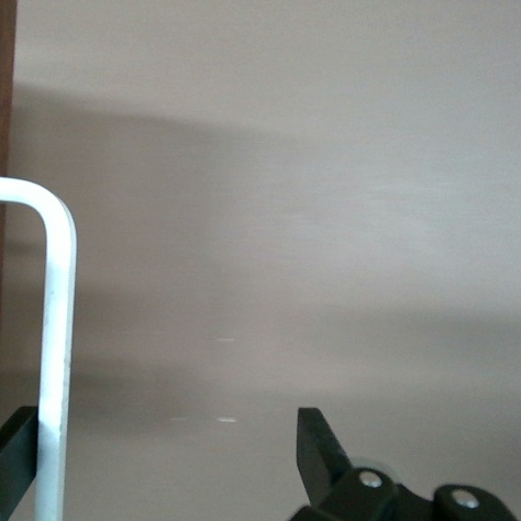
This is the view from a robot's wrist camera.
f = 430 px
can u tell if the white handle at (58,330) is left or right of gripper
left
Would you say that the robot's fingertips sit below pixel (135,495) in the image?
no
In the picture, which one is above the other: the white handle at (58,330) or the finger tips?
the white handle at (58,330)
